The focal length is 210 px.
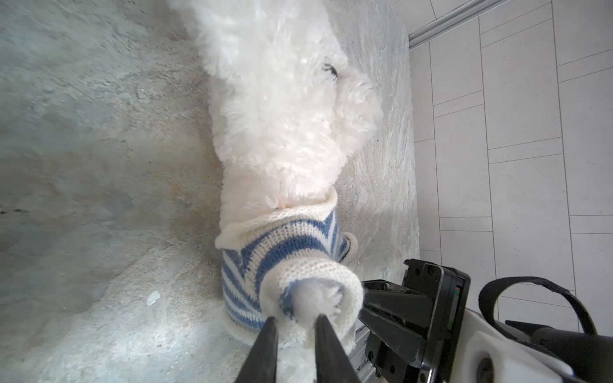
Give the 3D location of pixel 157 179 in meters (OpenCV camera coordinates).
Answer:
(-0.100, -0.017, 0.156)

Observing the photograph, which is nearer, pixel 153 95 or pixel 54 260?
pixel 54 260

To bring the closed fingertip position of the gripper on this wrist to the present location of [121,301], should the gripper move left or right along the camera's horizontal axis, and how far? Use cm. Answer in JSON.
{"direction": "left", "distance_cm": 11.1}

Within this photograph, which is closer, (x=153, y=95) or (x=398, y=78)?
(x=153, y=95)

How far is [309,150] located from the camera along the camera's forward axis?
5.19 inches

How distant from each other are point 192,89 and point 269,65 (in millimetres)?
93

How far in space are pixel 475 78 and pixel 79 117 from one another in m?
0.86

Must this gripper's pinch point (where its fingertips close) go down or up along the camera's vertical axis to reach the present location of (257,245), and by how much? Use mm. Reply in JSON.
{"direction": "up", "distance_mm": 30}

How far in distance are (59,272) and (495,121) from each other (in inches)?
33.90

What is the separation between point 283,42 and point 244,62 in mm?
24

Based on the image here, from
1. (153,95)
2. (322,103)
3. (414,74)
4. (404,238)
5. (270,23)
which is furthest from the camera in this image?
(414,74)

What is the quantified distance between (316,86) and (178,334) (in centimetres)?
19.1

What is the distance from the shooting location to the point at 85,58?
131mm

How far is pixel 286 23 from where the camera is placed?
0.377 feet

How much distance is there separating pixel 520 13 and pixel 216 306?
0.93 meters

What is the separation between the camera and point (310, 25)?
0.12 metres

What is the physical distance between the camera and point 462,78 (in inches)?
24.97

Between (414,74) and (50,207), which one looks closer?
(50,207)

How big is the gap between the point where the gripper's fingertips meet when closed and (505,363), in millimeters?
99

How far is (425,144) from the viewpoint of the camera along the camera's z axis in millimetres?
698

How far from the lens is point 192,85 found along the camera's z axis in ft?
0.58

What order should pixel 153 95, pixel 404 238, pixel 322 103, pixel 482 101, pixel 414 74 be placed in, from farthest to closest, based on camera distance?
pixel 414 74, pixel 482 101, pixel 404 238, pixel 153 95, pixel 322 103

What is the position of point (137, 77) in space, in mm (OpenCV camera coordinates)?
(-111, -83, 150)

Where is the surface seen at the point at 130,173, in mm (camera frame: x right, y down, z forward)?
(-111, -19, 144)

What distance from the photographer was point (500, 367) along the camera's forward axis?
0.10 m

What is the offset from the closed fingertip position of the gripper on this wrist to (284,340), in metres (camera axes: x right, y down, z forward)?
(-0.004, 0.008, 0.004)

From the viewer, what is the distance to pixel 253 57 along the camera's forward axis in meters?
0.12
